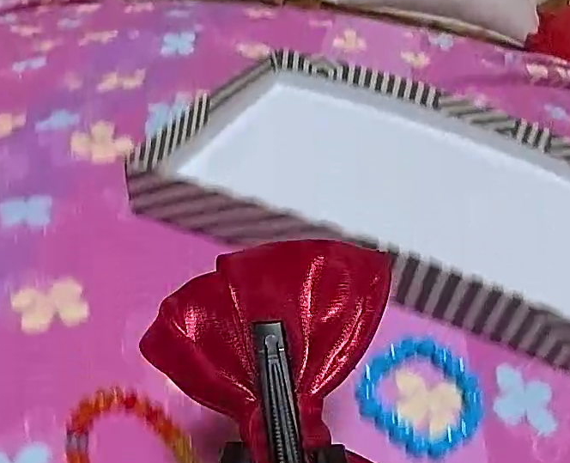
Tell me the distance between the camera and the shiny red bow clip @ (279, 333).
12.4 cm
Please report the distance between the lens and the surface at (212, 453).
20.2 cm
is the surface at (100, 162) nearer to camera compared to the surface at (268, 29)
(Y/N)
Y
Is the surface at (275, 104) nearer to the point the photo was taken from than the surface at (275, 362)? (Y/N)
N
